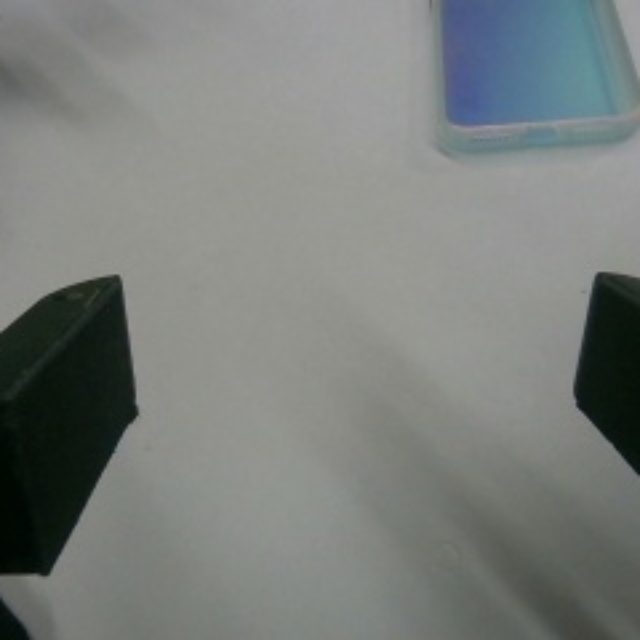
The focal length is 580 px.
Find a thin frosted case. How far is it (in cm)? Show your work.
Position in the image: (540, 86)
Opposite edges: (440, 77), (634, 65)
Apparent size = √((634 − 440)² + (77 − 65)²) = 194 px
Actual size ≈ 7.5 cm
Depth = focal length × actual size / apparent size = 580 × 7.5 / 194 = 22.4 cm
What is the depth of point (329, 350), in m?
0.184
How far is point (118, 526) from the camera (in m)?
0.166
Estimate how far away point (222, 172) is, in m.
0.242
